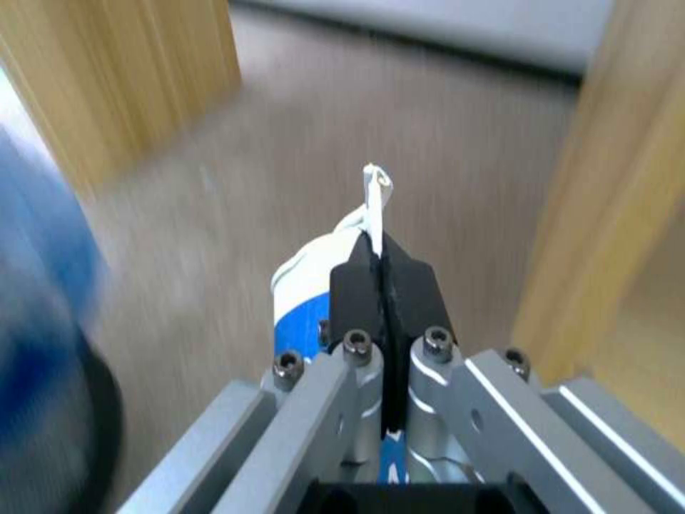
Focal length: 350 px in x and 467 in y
Input: closer to camera: pixel column 149, row 248 or pixel column 491, row 59? Tell me briefly.
Output: pixel column 149, row 248
Input: Estimate how far pixel column 491, row 59 lies from pixel column 244, row 289 in the physical scene. Answer in a sentence.
Output: I'd say 66.7 centimetres.
Input: please estimate depth for pixel column 244, row 289
Tell me briefly.
Output: Estimated at 49.8 centimetres.
